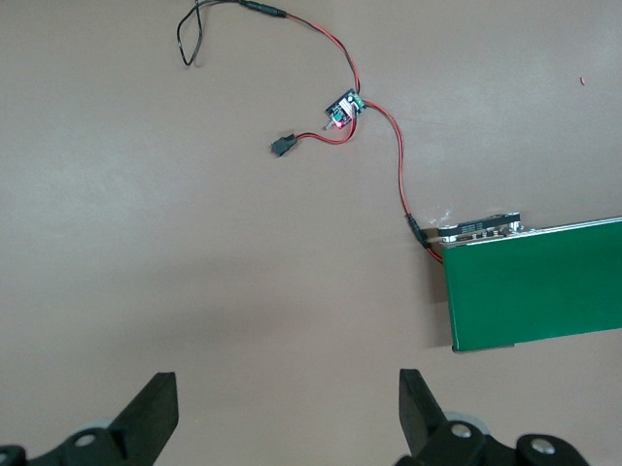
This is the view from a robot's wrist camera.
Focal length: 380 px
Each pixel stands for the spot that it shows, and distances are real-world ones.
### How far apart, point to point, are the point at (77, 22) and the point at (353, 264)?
0.537m

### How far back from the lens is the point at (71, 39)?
0.544m

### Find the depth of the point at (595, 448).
0.608m

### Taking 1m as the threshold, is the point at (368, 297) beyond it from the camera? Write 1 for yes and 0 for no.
0

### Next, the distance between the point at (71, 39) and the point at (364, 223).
0.508m

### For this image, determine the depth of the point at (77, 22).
0.541m

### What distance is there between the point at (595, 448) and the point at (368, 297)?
0.447m

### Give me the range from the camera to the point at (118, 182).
0.571m

